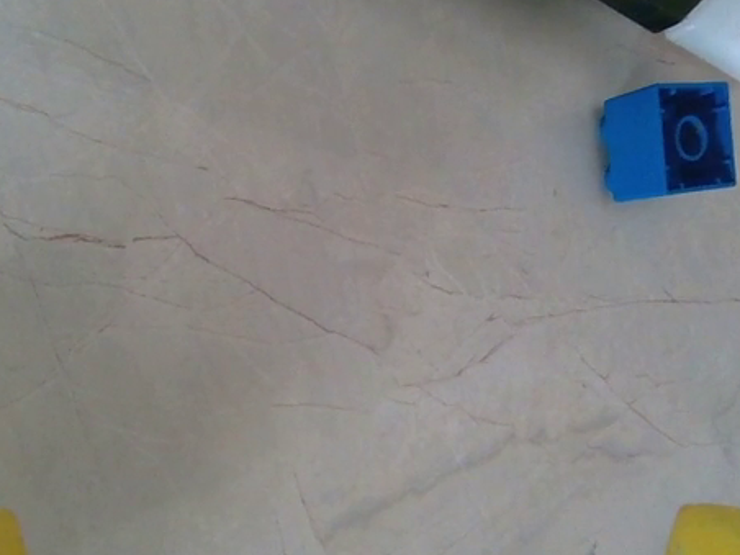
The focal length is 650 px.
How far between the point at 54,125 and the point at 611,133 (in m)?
0.157

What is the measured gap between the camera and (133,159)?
0.145 metres

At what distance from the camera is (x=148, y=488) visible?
14.5 cm

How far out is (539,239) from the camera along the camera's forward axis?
0.197 metres

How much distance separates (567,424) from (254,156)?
0.126m

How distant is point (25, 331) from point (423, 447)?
0.106 m

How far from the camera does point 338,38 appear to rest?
168 mm

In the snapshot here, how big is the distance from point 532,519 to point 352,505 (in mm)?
62

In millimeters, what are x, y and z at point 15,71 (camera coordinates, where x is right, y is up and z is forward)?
(-76, 44, 134)

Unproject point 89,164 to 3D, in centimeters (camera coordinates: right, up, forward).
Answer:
(-6.2, 2.5, 14.0)

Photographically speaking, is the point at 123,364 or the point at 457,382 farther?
the point at 457,382

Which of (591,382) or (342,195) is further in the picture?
(591,382)

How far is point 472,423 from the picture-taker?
0.186 m

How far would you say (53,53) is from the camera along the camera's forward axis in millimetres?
137

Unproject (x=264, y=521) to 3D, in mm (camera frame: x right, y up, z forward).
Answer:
(-27, -61, 158)

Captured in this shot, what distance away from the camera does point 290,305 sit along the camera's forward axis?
161mm

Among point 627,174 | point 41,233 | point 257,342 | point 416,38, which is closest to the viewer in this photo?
point 41,233

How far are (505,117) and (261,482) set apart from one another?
123mm

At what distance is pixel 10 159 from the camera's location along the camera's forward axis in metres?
0.133

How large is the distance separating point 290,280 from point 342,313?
0.017 metres

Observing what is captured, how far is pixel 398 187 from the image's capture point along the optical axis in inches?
6.90

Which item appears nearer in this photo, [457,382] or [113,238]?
[113,238]

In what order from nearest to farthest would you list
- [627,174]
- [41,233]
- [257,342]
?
1. [41,233]
2. [257,342]
3. [627,174]
